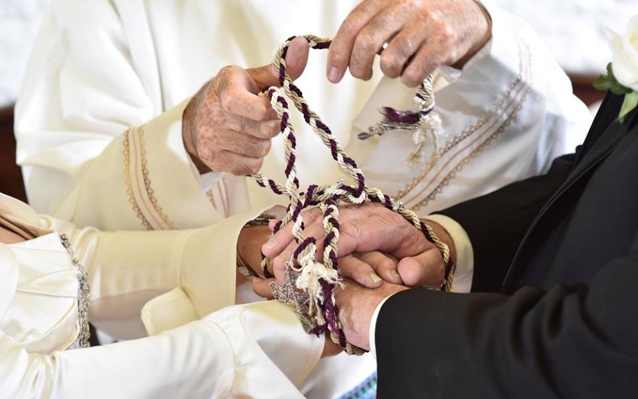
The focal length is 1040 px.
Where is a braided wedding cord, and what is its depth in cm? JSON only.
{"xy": [326, 200], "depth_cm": 100.9}
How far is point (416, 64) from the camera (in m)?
1.027
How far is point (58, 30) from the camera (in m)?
1.317
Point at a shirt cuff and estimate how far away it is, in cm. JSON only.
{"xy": [460, 252], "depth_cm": 112.5}
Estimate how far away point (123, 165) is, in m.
1.200
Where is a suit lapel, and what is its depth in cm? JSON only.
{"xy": [581, 168], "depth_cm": 95.3}
